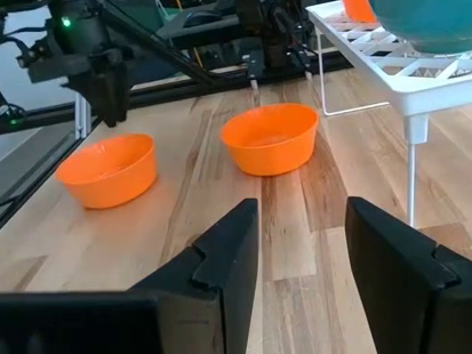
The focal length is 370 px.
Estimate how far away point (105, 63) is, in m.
0.44
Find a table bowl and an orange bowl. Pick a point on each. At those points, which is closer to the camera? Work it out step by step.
Table bowl: pixel (442, 7), depth ≈ 20.6 cm
Orange bowl: pixel (105, 159), depth ≈ 50.5 cm
Compare the depths: 20.6 < 50.5
Closer: table bowl
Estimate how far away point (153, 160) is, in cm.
46.0
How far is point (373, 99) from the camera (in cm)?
56.8
